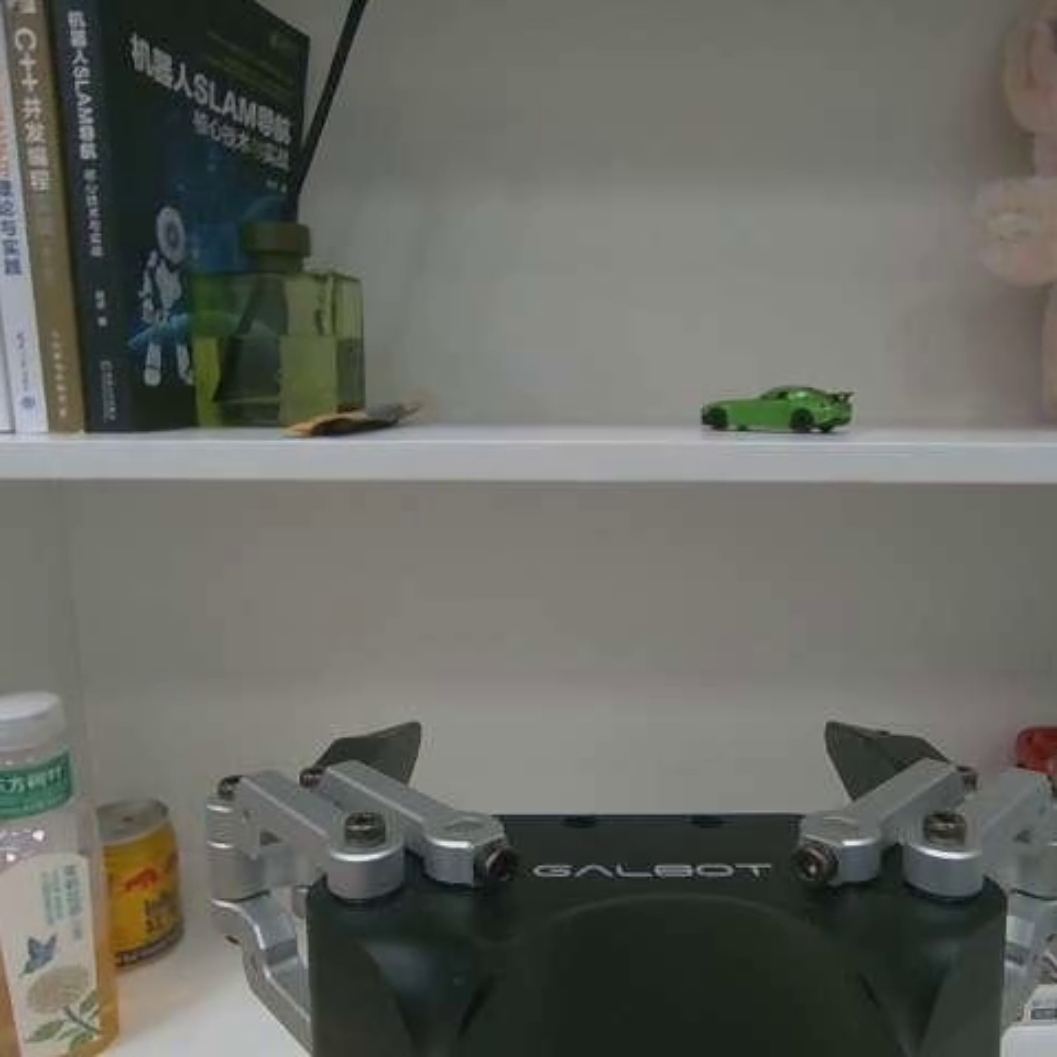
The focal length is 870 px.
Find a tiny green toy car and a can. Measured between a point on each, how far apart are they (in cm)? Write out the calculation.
Tiny green toy car: pixel (778, 410), depth ≈ 46.1 cm
Can: pixel (144, 877), depth ≈ 55.2 cm
Offset in the image plane ≈ 48.1 cm
Depth offset = 55.2 - 46.1 = 9.1 cm
Total distance = sqrt(offset in the image plane^2 + depth offset^2) = sqrt(48.1^2 + 9.1^2) = 49.0 cm
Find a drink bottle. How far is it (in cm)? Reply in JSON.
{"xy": [34, 903], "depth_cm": 44.8}
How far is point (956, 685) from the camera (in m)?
0.661
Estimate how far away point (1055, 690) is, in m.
0.661
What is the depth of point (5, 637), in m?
0.583
